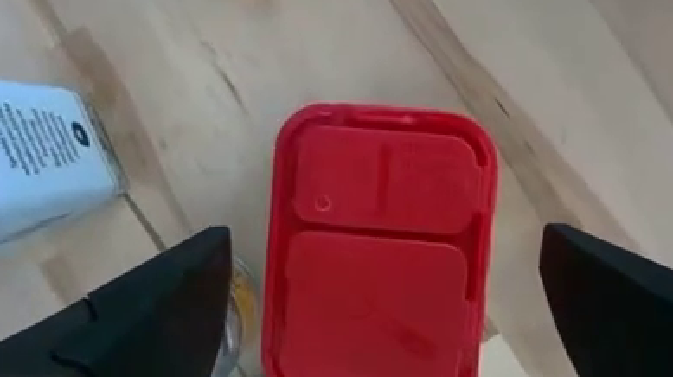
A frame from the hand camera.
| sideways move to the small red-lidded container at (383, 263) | Left by 0.3 cm |
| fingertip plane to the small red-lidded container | 0.8 cm |
